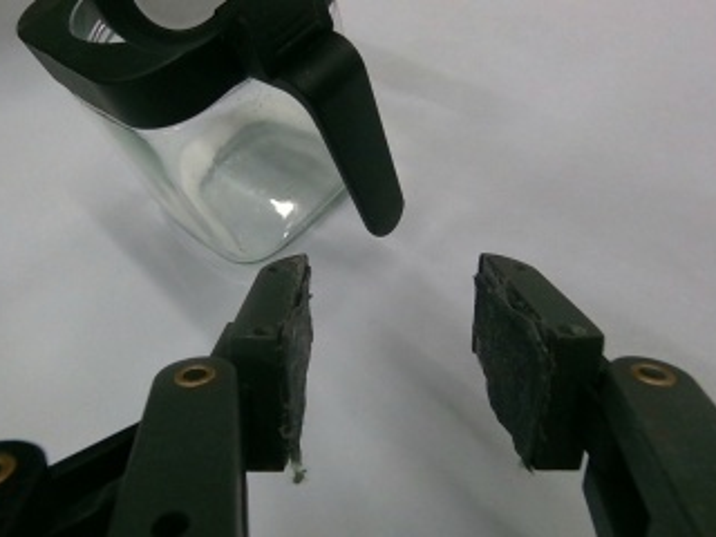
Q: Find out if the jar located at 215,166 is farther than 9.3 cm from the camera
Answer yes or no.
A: Yes.
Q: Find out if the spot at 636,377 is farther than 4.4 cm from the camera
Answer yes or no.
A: Yes.
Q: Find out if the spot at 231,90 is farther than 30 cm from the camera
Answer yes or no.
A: No.
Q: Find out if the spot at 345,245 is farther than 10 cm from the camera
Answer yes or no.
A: Yes.
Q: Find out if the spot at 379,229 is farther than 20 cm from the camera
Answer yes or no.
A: No.
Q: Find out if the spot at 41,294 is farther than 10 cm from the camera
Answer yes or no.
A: Yes.
